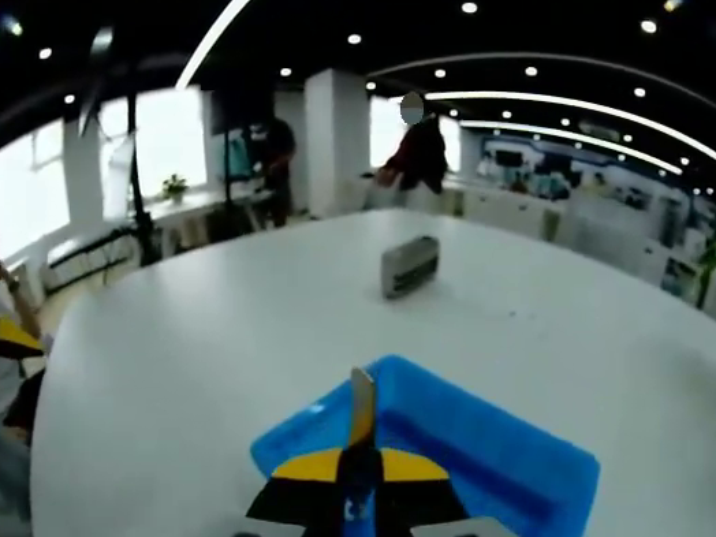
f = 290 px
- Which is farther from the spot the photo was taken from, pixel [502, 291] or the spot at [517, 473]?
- pixel [502, 291]
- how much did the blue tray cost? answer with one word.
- unknown
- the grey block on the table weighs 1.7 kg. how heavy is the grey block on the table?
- it's 1.7 kg
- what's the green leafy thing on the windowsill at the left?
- a potted plant
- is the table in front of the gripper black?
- no, the table is white.
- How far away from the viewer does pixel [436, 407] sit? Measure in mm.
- approximately 177mm
